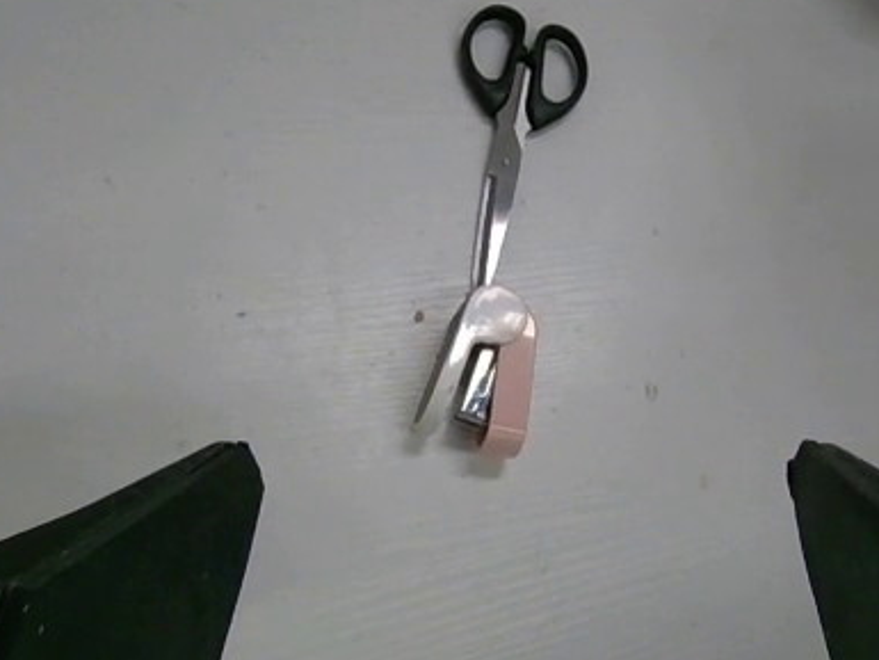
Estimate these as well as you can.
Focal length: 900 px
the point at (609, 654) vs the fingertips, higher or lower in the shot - Lower
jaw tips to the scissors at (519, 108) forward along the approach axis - 10.9 in
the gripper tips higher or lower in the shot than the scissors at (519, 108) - Lower
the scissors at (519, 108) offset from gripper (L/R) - Left by 0.5 in
